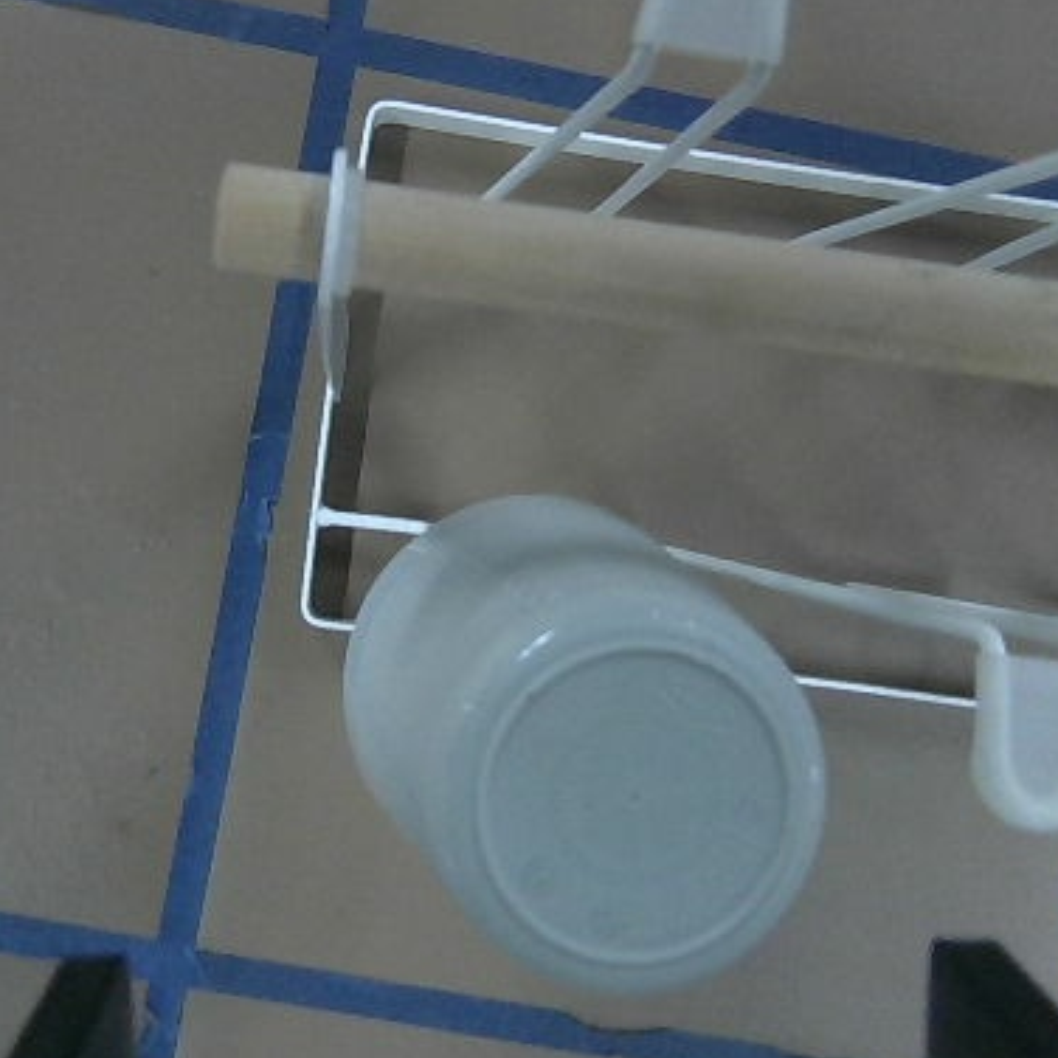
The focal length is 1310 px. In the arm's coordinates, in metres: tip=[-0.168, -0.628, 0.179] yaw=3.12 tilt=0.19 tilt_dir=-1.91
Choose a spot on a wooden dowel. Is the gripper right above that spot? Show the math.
Wooden dowel: pixel (440, 246)
Spot straight below the gripper: (504, 939)
Error right in the image ≈ -0.008 m
Error up in the image ≈ 0.091 m
Image right, in the arm's axes = (cos(yaw), sin(yaw)) = (cos(3.12), sin(3.12)) = (-1.000, 0.022)
Image up, in the arm's axes = (-sin(yaw), cos(yaw)) = (-0.022, -1.000)
Move = error right × image right + error up × image up = -0.008 × (-1.000, 0.022) + 0.091 × (-0.022, -1.000) = (0.006, -0.091) m
New position = tip + move = (-0.168, -0.628) + (0.006, -0.091) = (-0.162, -0.719) m
Distance to move = √(0.006² + (-0.091)²) = 0.091 m
Lined up (within 0.02 m)? 0.091 ≥ 0.02, so no
